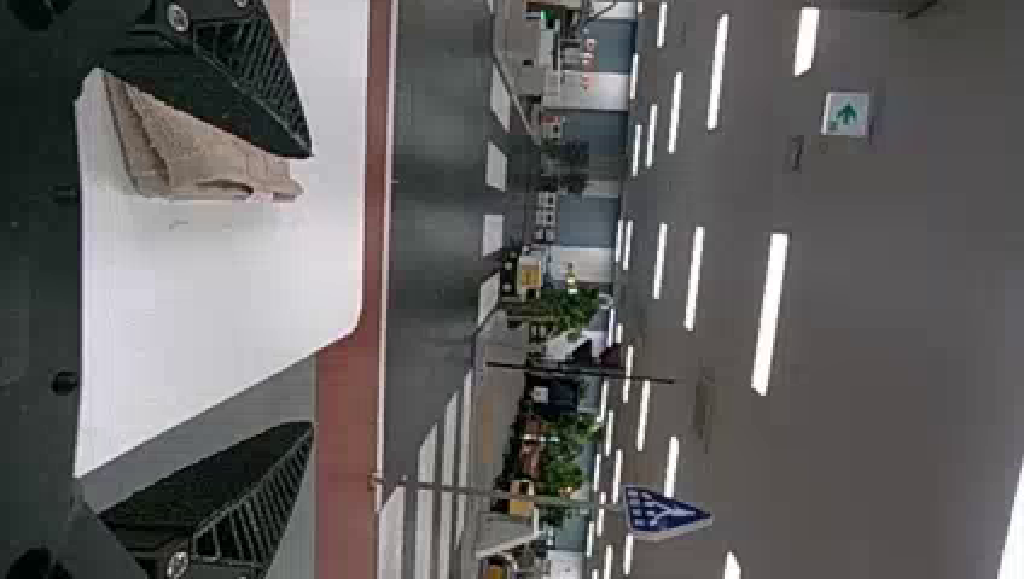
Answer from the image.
The white panel has a width of 0.7 ft.
The direct distance between the white panel at (846,114) and the blue triangular sign at (665,512) works out to 8.0 ft.
The blue triangular sign appears at a camera distance of 9.8 ft.
